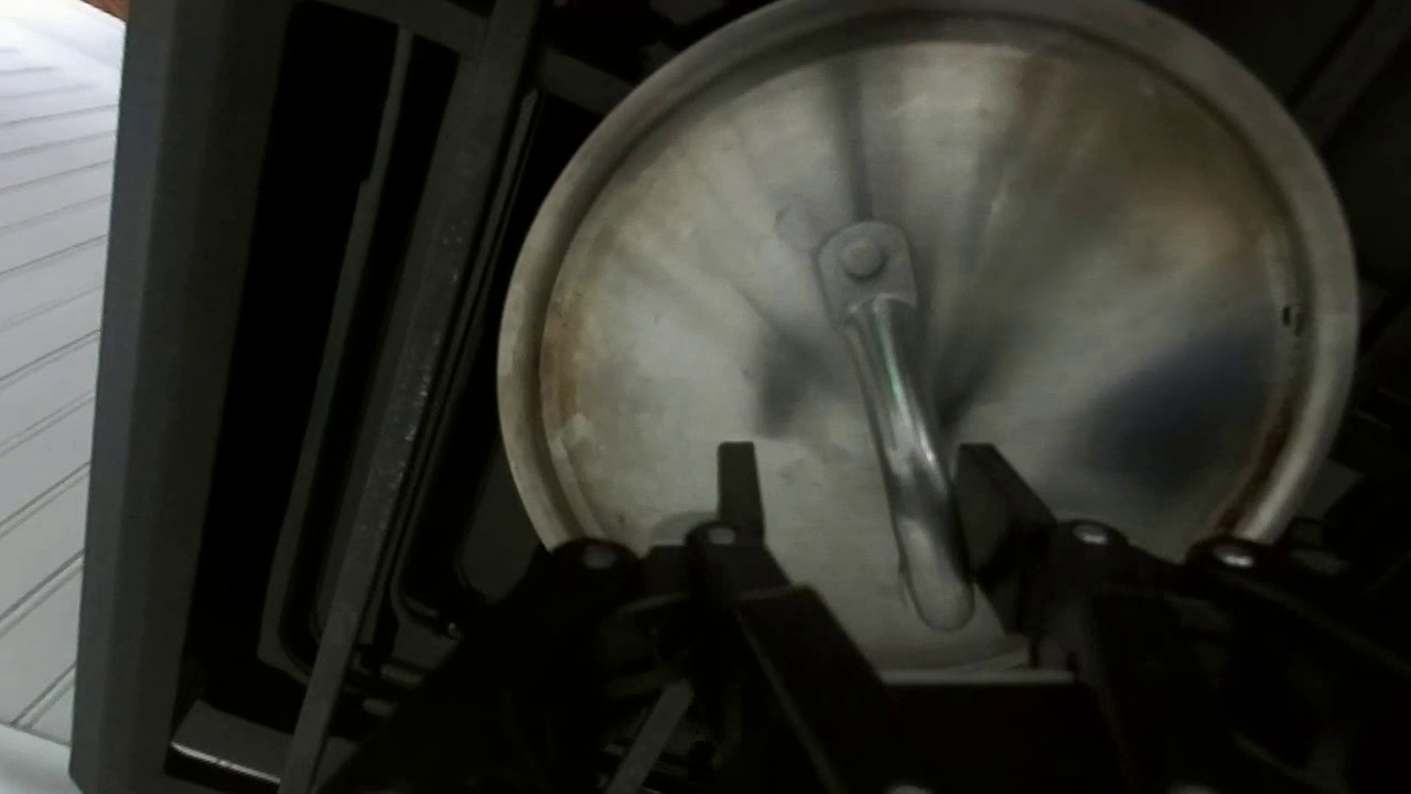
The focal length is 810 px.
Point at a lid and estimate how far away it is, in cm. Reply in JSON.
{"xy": [685, 332], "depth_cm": 17.8}
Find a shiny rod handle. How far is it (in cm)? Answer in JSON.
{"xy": [898, 386], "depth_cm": 16.2}
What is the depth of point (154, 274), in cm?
18.1
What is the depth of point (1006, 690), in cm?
9.4
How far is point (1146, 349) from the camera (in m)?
0.173
